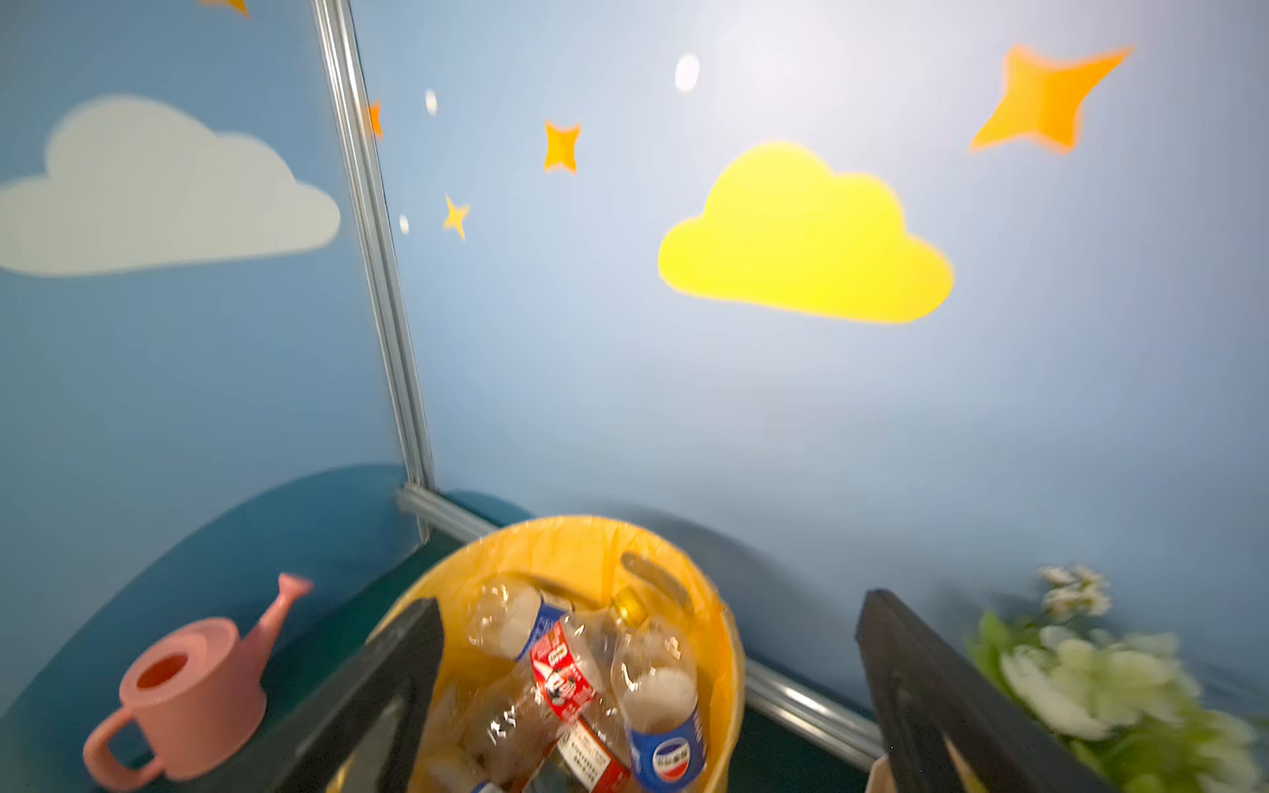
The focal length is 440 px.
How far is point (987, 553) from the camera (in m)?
0.39
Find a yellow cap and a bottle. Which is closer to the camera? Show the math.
Yellow cap: at (628, 604), depth: about 40.8 cm
Bottle: at (654, 665), depth: about 35.5 cm
Comparison: 35.5 < 40.8
Closer: bottle
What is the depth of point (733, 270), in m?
0.42
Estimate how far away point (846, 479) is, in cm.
42.9
